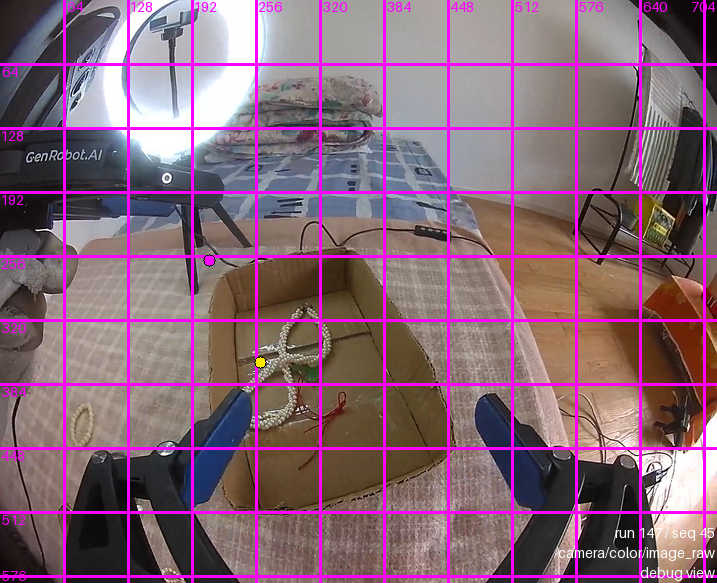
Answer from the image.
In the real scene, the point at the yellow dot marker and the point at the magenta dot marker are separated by 0.240 m, point to point.
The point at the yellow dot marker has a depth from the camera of 0.276 m.
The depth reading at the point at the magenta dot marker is 0.408 m.
